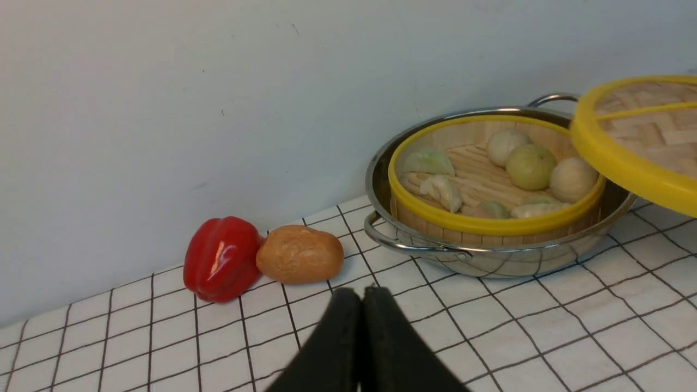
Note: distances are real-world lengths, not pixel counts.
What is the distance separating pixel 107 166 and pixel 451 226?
360mm

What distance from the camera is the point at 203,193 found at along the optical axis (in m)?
0.57

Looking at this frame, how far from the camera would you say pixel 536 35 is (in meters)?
0.64

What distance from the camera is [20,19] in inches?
16.71

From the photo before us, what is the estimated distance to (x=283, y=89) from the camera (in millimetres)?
545

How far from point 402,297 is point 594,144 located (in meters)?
0.22

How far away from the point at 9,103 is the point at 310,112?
293 mm

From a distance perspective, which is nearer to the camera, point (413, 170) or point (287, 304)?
point (287, 304)

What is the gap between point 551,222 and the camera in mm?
442

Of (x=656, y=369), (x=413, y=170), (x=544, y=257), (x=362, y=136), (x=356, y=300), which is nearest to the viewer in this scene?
(x=356, y=300)

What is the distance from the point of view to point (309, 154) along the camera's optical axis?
600 mm

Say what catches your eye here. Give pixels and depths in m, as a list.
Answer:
- brown bread roll (300, 253): 0.501 m
- woven lid (642, 136): 0.384 m
- red bell pepper (220, 258): 0.510 m
- shiny steel pot (490, 258): 0.449 m
- steamer (490, 179): 0.564 m

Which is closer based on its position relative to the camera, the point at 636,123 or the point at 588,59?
the point at 636,123

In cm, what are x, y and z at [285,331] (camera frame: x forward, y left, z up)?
(48.4, 6.4, -12.7)

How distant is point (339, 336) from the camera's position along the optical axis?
0.296 ft

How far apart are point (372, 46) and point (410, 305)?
291mm

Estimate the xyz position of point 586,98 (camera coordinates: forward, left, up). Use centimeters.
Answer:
(44.7, -21.3, 9.4)

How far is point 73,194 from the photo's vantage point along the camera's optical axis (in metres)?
0.52
